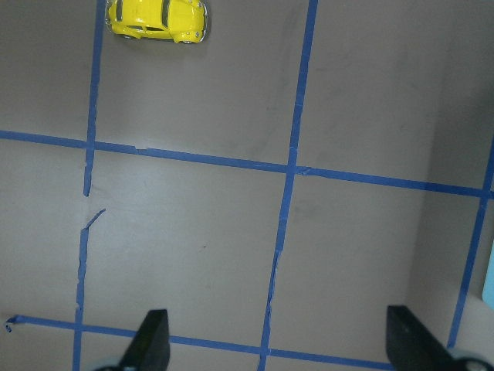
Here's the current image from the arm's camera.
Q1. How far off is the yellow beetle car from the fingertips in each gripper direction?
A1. Estimate: 4.3 inches left, 8.5 inches up and 9.7 inches forward.

